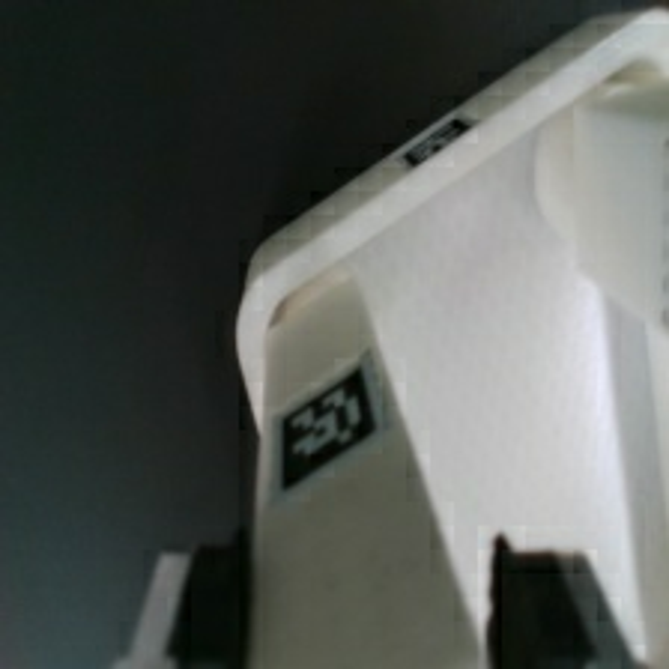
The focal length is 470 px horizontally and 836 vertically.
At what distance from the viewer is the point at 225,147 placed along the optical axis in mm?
171

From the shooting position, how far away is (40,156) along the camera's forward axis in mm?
167

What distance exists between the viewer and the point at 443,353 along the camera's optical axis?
0.19 meters

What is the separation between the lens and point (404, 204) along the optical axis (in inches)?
6.02

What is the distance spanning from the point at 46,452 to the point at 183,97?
0.10 metres

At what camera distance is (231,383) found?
18.5 cm

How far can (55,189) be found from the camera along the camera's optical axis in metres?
0.17

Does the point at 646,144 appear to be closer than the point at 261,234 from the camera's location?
Yes

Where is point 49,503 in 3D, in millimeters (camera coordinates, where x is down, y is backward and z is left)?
(39, -188, 115)

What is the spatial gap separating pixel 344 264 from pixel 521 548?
0.10 m

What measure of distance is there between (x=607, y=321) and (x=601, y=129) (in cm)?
7.0

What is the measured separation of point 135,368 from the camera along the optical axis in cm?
18.2

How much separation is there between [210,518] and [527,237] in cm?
14.1

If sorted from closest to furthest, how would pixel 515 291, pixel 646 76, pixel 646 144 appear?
pixel 646 144
pixel 646 76
pixel 515 291

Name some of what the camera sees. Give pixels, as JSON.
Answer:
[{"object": "white leg", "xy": [356, 545]}, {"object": "square tag", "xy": [330, 425]}]

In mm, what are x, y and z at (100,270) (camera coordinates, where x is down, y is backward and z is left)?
(-12, -175, 88)

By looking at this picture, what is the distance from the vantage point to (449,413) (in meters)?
0.19

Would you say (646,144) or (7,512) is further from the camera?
(7,512)
